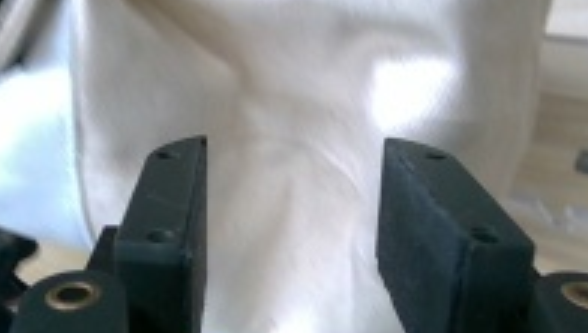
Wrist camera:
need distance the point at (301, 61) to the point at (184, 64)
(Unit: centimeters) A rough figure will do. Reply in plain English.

~3 cm

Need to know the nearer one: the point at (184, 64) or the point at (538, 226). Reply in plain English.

The point at (184, 64), by the look of it.

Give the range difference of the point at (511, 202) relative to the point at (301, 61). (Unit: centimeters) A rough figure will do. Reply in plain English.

The point at (511, 202) sits 17 cm further back.

